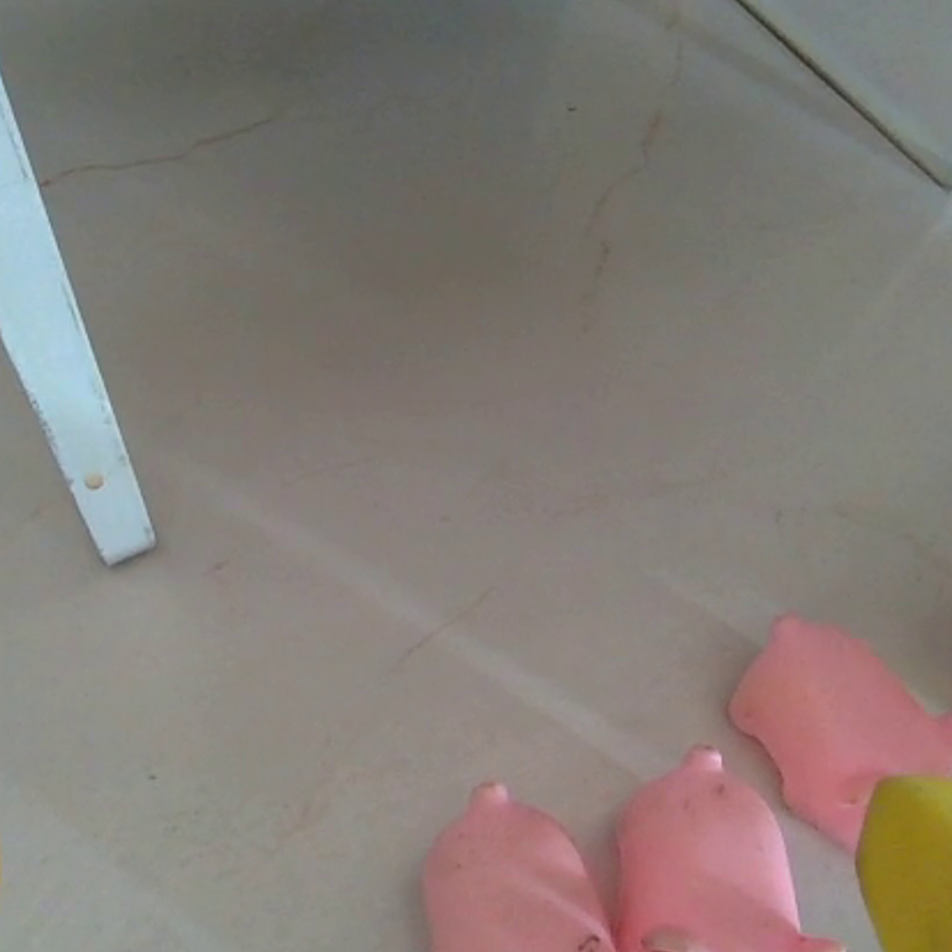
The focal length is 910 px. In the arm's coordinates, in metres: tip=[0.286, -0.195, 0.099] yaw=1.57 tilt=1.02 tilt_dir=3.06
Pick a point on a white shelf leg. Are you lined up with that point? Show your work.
White shelf leg: at (17, 259)
Going straight down, the gripper lands at: (363, 930)
Gap right in the image ~ -0.054 m
Gap up in the image ~ 0.069 m
Image right, in the arm's axes = (cos(yaw), sin(yaw)) = (cos(1.57), sin(1.57)) = (0.001, 1.000)
Image up, in the arm's axes = (-sin(yaw), cos(yaw)) = (-1.000, 0.001)
Move = gap right * image right + gap up * image up = -0.054 * (0.001, 1.000) + 0.069 * (-1.000, 0.001) = (-0.069, -0.054) m
New position = tip + move = (0.286, -0.195) + (-0.069, -0.054) = (0.217, -0.249) m
Length of the move = sqrt((-0.069)**2 + (-0.054)**2) = 0.088 m
Lined up (within 0.02 m)? 0.088 >= 0.02, so no
